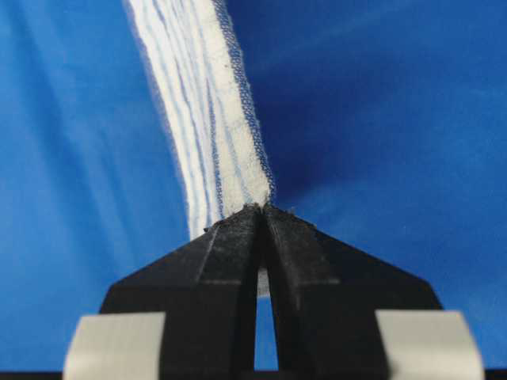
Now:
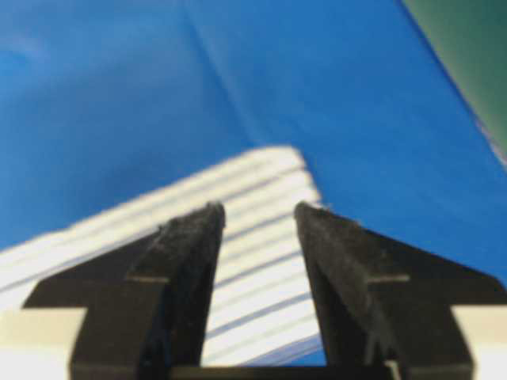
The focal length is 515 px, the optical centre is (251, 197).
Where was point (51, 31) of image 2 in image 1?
out of view
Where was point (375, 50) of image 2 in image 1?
out of view
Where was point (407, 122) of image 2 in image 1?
out of view
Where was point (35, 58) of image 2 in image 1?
out of view
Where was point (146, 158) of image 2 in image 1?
out of view
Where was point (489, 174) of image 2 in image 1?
out of view
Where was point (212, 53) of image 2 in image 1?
out of view
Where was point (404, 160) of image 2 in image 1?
out of view
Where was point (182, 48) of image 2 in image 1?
out of view
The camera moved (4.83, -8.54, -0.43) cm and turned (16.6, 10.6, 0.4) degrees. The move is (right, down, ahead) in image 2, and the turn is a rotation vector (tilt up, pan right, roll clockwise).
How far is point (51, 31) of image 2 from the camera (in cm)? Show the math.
Same point in image 1: out of view, so can't triangulate
Estimated depth ≈ 38.7 cm
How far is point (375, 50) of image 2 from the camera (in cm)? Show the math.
Same point in image 1: out of view, so can't triangulate
Estimated depth ≈ 39.5 cm
